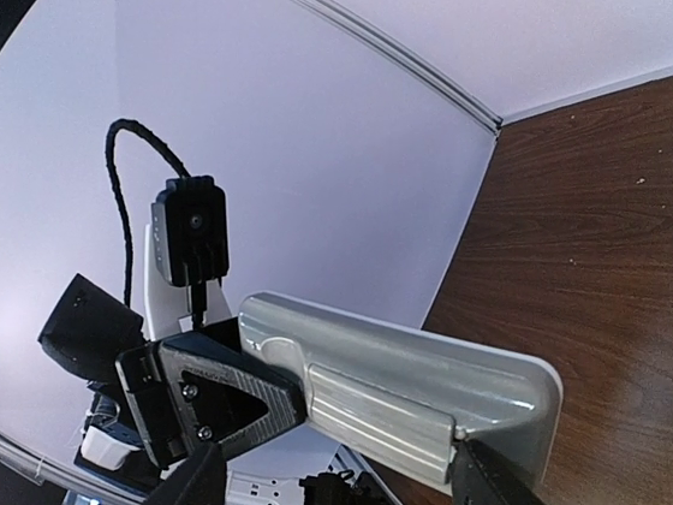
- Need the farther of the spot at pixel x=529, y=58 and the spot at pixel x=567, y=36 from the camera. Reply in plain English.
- the spot at pixel x=529, y=58
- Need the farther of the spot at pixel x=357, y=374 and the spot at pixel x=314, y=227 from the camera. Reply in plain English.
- the spot at pixel x=314, y=227
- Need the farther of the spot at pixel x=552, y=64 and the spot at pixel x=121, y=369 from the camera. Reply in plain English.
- the spot at pixel x=552, y=64
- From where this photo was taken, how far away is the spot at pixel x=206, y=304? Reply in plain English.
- Close to 21.5 centimetres.
